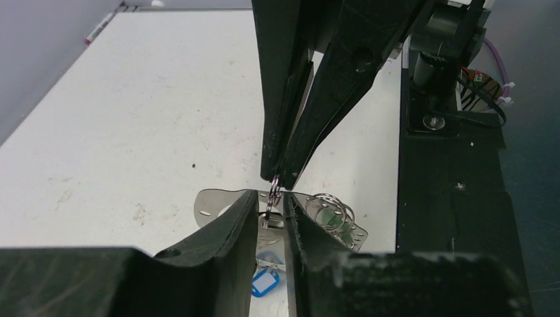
Weighing point (207,244) against point (11,192) for camera distance, the nearer is point (207,244).
Point (154,66) sits 63 cm from the camera.
The camera depth at point (546,93) is 45 cm.
The distance from the camera to point (520,100) comes out to 45 cm.
The camera sees point (480,56) at a depth of 52 cm.
Relative to the camera, point (544,138) sits at a depth of 41 cm.
